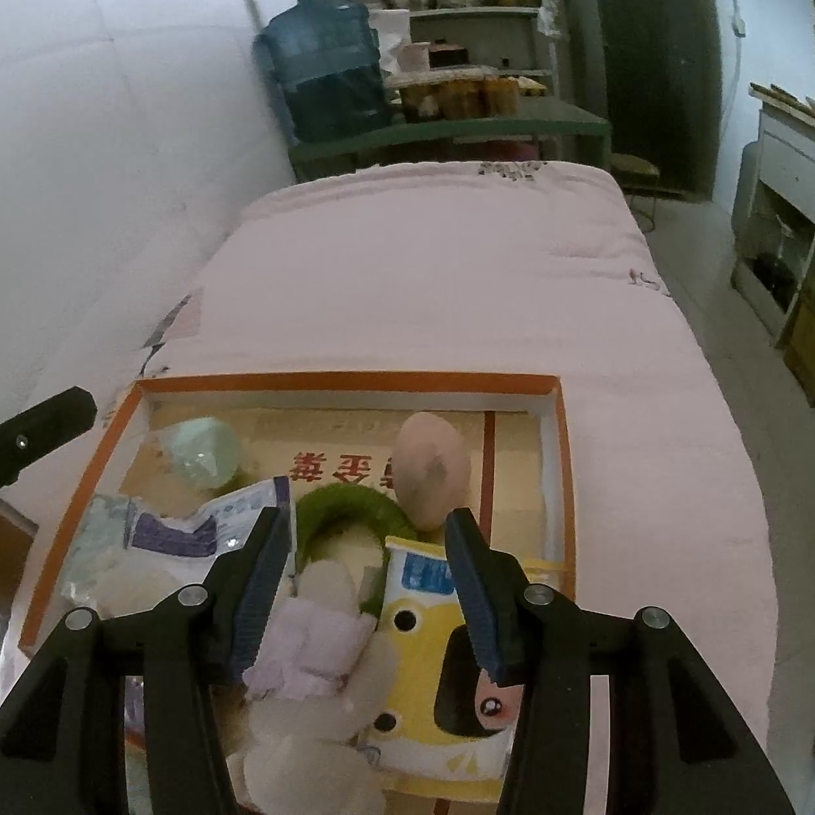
If the gripper were directly over the yellow cartoon packet seen at x=443, y=658 but should be over the white plush, which way should it shift to correct the error, right or left? left
From the camera's view, which side of the yellow cartoon packet seen at x=443, y=658 faces away from the white plush, left or right, so a sideways reach there won't hit the white plush? right
Does a band rising from the image's bottom edge touch the yellow cartoon packet seen at x=443, y=658 before it touches the beige egg-shaped toy? yes
